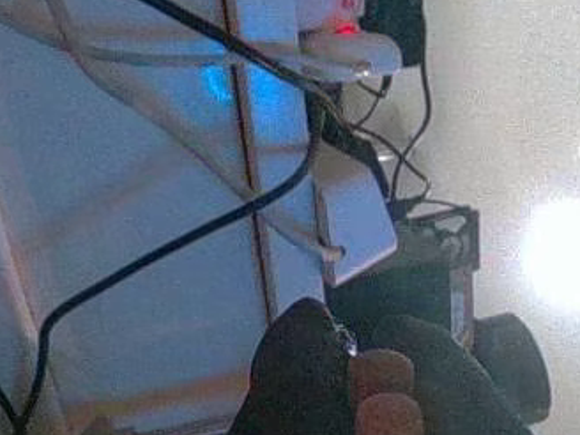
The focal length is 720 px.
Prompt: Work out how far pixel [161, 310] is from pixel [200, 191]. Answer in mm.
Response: about 88 millimetres

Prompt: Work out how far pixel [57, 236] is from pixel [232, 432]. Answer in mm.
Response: about 402 millimetres

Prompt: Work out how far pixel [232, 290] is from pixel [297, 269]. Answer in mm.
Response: about 46 millimetres

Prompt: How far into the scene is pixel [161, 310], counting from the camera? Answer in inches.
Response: about 18.7 inches

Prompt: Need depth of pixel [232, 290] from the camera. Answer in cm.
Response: about 47.8 centimetres

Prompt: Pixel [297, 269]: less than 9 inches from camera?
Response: no

